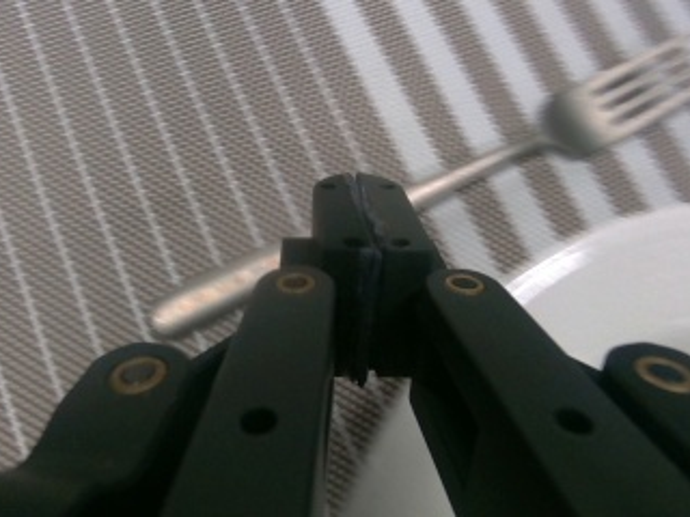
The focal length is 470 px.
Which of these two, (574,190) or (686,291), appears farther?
(574,190)

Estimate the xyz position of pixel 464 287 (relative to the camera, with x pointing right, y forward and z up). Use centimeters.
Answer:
(2.1, 8.4, -0.5)

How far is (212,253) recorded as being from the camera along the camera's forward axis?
128 millimetres

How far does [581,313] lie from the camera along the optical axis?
10.7cm

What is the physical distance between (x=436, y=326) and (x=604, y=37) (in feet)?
0.473

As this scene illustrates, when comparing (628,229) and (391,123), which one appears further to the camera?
(391,123)

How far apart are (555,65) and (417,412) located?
130 mm

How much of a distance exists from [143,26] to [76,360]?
0.329ft

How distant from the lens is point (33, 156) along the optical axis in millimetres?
125

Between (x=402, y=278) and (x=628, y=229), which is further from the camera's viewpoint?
(x=628, y=229)

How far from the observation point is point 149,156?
0.429 ft

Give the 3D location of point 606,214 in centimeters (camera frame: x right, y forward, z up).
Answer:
(8.2, 15.0, 1.4)

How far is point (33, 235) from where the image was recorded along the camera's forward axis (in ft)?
0.396

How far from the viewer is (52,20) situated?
0.443 feet

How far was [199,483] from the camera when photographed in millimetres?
46

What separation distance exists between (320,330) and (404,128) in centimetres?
9.4

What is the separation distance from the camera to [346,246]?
87 millimetres
